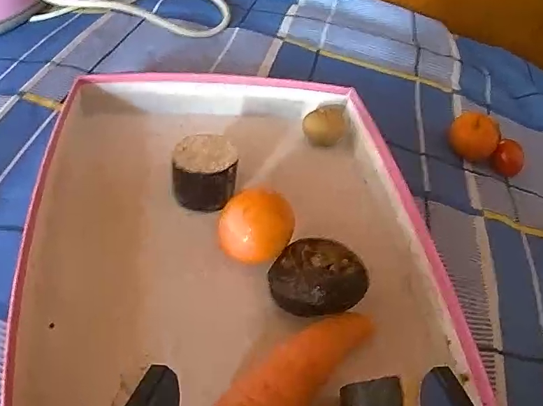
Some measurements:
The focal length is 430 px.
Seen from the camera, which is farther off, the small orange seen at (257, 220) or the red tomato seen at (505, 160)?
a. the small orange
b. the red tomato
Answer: b.
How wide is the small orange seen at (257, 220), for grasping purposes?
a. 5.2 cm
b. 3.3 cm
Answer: b.
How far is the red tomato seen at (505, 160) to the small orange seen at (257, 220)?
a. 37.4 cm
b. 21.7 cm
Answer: b.
